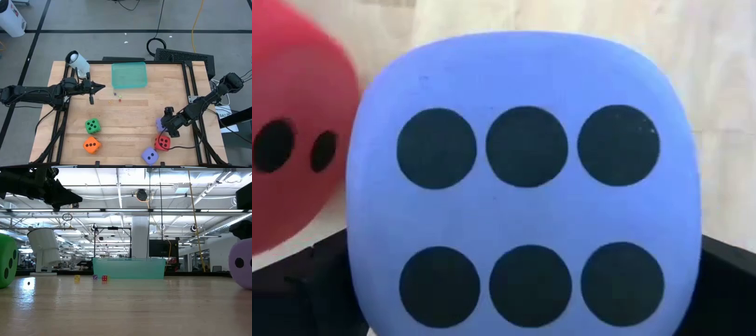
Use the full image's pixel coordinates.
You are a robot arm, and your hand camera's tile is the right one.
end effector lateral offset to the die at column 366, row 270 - 0.035 m left
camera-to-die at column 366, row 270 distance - 0.066 m
